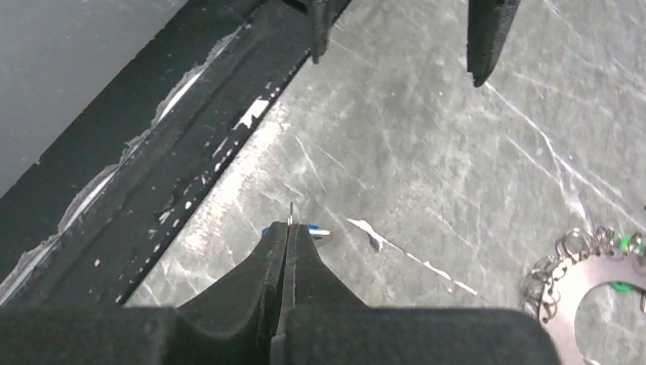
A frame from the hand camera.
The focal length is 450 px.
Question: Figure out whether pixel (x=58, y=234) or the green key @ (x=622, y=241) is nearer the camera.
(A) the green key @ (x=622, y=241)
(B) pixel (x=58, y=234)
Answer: (B)

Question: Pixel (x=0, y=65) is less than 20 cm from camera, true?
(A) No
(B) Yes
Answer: (A)

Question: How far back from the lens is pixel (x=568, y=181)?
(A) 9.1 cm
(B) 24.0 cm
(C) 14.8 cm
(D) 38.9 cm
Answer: (D)

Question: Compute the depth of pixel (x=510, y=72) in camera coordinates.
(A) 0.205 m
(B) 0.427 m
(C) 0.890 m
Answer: (B)

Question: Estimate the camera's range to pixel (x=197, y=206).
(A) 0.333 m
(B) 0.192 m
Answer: (A)

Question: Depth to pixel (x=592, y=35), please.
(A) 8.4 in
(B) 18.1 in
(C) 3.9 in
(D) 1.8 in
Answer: (B)

